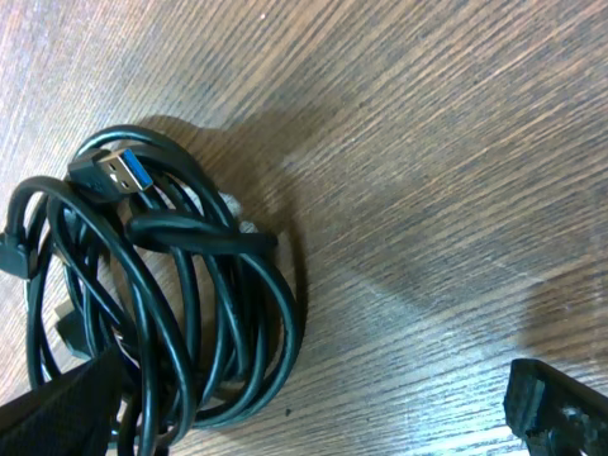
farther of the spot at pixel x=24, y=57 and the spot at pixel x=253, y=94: the spot at pixel x=24, y=57
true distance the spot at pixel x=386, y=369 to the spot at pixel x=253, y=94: 9.7 centimeters
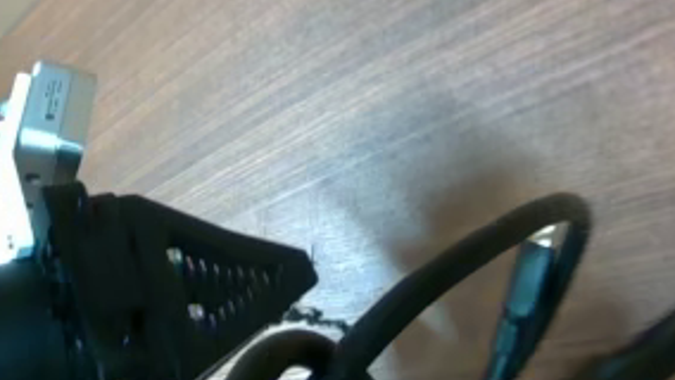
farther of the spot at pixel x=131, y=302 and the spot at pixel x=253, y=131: the spot at pixel x=253, y=131
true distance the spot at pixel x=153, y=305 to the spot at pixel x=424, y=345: 11.5 centimeters
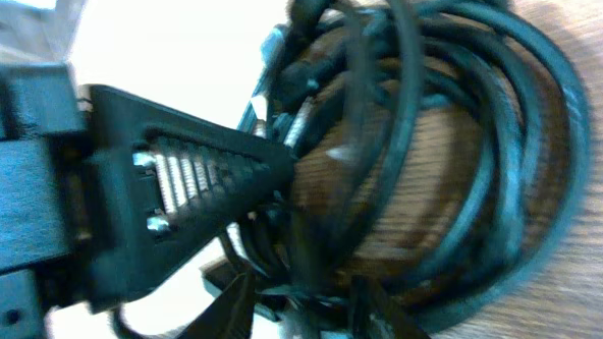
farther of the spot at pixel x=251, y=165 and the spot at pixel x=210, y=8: the spot at pixel x=210, y=8
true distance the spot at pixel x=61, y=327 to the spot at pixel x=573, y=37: 45.2 centimeters
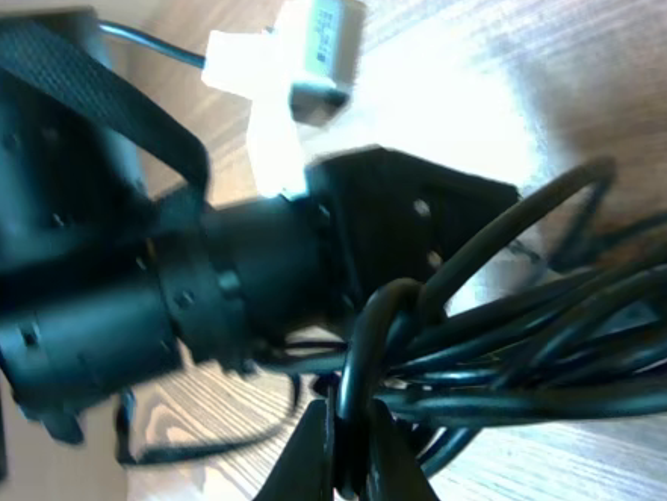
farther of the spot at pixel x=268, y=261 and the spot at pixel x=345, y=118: the spot at pixel x=345, y=118
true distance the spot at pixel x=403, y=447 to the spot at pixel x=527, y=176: 20.6 centimeters
